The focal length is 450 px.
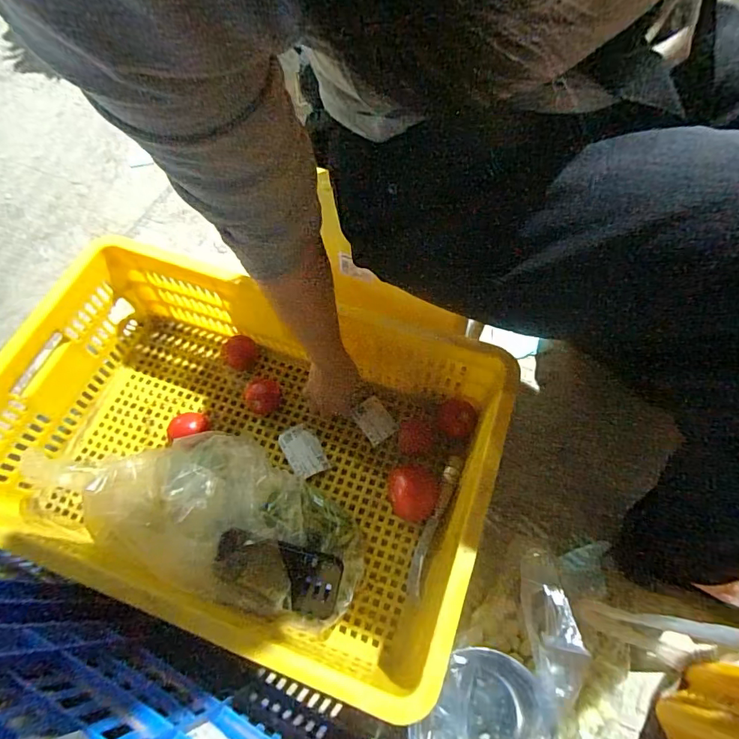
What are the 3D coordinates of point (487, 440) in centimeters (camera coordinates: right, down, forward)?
(13.7, 8.5, 52.1)

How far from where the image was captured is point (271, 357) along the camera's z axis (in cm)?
75.5

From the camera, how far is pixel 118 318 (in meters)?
0.725

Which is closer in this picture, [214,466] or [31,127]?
[214,466]

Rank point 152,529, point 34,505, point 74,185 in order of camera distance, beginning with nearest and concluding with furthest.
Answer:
point 152,529, point 34,505, point 74,185

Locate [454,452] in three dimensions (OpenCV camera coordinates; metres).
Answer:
(0.125, 0.125, 0.659)

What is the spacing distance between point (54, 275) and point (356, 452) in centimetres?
65.3

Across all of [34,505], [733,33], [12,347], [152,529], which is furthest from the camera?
[34,505]

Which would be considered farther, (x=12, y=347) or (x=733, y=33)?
(x=12, y=347)

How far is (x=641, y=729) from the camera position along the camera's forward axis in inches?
20.57

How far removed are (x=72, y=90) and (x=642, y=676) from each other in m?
1.554

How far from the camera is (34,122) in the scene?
1032mm

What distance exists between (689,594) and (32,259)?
1.182 m

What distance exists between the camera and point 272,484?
59.1 centimetres

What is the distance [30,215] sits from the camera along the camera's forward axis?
2.981 feet

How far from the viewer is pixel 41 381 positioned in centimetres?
62.7

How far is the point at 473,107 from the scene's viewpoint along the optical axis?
0.307 meters

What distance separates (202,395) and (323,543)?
1.029 feet

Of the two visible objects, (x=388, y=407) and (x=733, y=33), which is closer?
(x=733, y=33)

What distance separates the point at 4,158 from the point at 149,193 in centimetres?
34.2

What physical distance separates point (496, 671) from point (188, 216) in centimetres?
91.3

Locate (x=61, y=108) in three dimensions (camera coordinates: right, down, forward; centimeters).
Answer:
(-69.1, -58.1, 104.0)

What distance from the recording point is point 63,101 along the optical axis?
1.050 m
